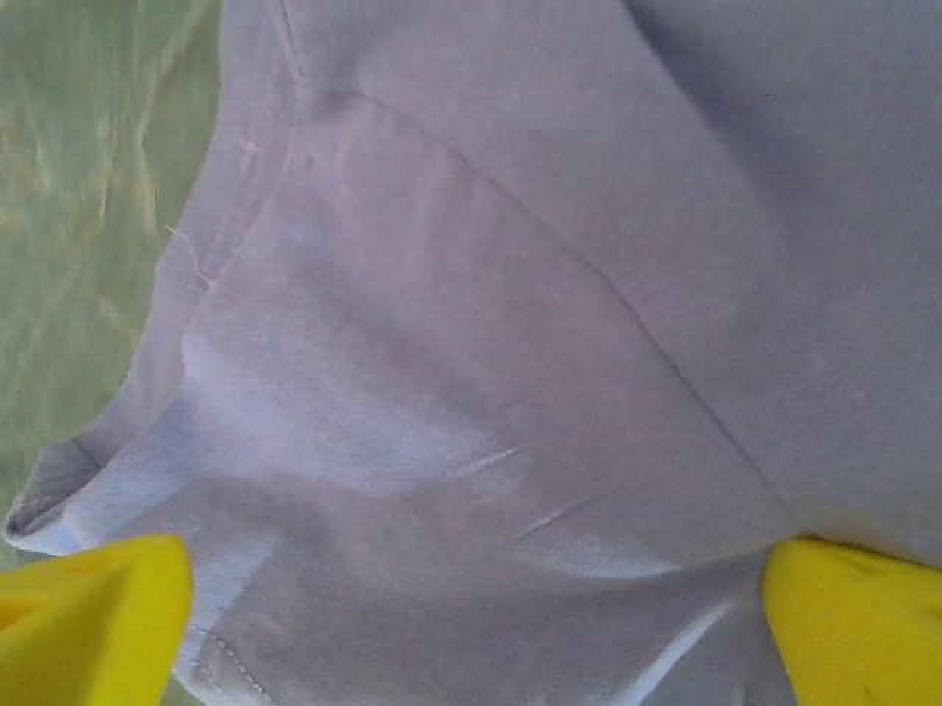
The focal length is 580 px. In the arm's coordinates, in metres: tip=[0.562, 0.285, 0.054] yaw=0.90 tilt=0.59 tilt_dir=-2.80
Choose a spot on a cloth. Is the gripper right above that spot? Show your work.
Cloth: pixel (548, 305)
Going straight down, the gripper lands at: (526, 521)
Offset right in the picture ≈ 0.003 m
Offset up in the picture ≈ 0.040 m
Picture right, in the arm's axes = (cos(yaw), sin(yaw)) = (cos(0.90), sin(0.90)) = (0.622, 0.783)
Picture up, in the arm's axes = (-sin(yaw), cos(yaw)) = (-0.783, 0.622)
Move = offset right · picture right + offset up · picture up = 0.003 · (0.622, 0.783) + 0.040 · (-0.783, 0.622) = (-0.029, 0.027) m
Target = tip + move = (0.562, 0.285) + (-0.029, 0.027) = (0.533, 0.312) m
Distance to move = √((-0.029)² + 0.027²) = 0.040 m
Lined up (within 0.02 m)? 0.040 ≥ 0.02, so no
